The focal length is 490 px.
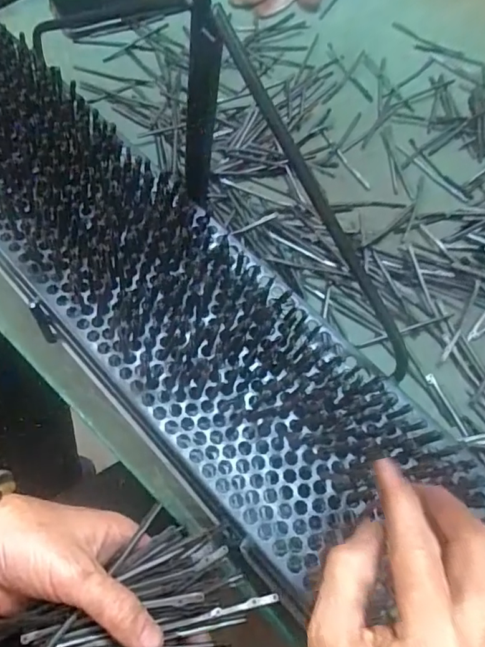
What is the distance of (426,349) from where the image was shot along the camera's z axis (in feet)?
1.506

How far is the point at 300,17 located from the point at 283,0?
3.6cm

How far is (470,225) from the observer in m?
0.525

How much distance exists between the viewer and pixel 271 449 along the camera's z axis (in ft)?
1.024

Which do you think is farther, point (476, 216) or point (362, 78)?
point (362, 78)

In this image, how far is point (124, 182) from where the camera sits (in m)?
0.346

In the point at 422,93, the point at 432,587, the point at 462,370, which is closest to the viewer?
the point at 432,587

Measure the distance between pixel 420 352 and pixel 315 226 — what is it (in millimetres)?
156

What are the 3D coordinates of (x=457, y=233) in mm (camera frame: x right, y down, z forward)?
(212, -91, 522)

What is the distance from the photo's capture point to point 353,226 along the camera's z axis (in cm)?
50.2

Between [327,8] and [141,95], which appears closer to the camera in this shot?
[141,95]

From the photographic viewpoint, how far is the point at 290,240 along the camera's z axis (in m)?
0.482

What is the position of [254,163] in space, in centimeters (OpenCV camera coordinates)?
(0.9, -17.1, 52.3)

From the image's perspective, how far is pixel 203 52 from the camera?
0.269 metres

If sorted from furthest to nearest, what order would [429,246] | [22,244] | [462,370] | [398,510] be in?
[429,246] > [462,370] > [22,244] > [398,510]

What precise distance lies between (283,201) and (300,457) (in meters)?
0.284

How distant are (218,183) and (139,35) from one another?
0.833ft

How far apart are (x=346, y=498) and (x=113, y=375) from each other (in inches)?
6.42

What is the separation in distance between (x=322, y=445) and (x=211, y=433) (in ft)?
0.231

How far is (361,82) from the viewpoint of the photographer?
608 millimetres

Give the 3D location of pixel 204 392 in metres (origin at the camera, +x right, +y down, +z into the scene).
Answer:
(-0.027, 0.045, 0.319)

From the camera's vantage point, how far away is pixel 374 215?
0.515 meters

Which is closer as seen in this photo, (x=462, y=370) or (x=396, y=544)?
(x=396, y=544)
